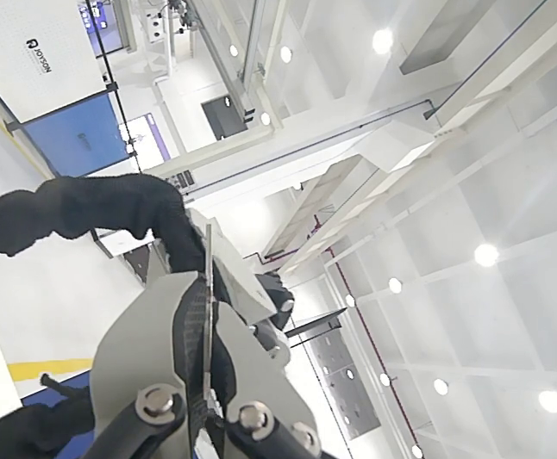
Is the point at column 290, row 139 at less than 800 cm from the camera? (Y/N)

Y

